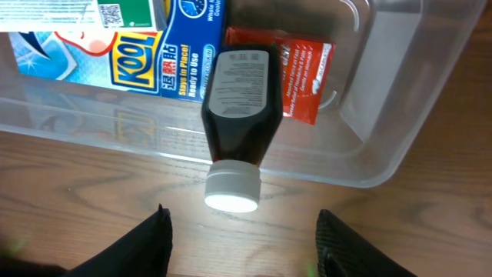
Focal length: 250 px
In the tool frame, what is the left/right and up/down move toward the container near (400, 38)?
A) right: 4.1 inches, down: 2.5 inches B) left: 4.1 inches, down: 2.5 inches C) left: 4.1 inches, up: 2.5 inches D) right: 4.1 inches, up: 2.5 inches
D) right: 4.1 inches, up: 2.5 inches
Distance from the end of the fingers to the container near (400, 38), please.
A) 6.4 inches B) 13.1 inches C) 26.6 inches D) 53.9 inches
A) 6.4 inches
